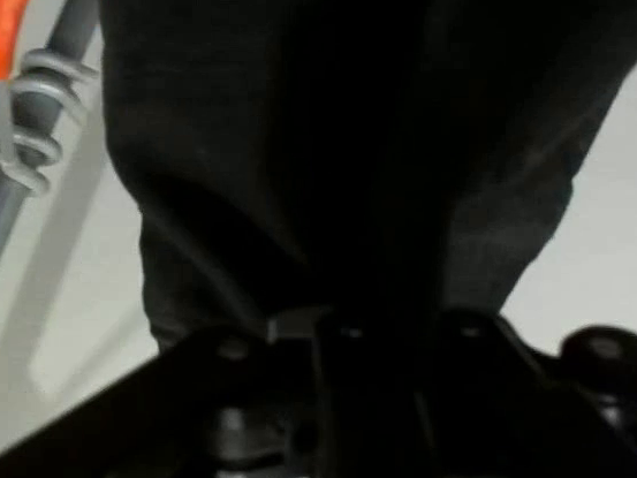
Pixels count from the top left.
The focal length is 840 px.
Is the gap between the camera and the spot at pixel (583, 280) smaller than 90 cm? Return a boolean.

true

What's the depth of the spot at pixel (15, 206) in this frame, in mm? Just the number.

536

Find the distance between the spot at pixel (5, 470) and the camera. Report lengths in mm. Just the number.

92

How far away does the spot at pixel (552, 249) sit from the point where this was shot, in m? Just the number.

0.692

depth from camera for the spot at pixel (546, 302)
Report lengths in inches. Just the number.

26.7

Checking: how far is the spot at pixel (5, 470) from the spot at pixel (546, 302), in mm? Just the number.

623

